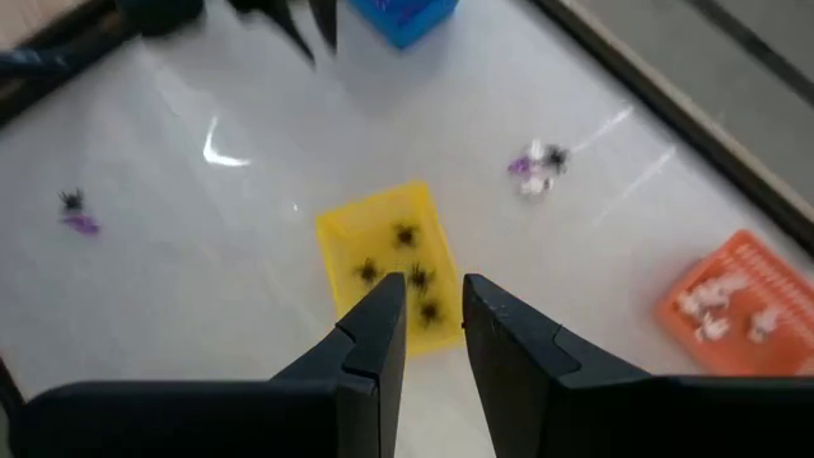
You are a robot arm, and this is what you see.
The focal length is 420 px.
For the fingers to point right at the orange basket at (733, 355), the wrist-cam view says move down.
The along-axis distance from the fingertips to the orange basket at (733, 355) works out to 23 centimeters.
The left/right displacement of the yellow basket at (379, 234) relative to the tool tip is 4 centimeters left.
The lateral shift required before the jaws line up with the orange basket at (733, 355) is 31 centimeters right.
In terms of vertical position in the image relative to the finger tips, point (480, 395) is further down.
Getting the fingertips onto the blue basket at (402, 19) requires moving 1 centimeter left, 11 centimeters up and 43 centimeters forward.
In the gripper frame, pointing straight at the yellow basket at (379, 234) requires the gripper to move down.
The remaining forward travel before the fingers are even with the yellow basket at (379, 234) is 31 centimeters.
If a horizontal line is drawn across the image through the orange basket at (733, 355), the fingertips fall above it.
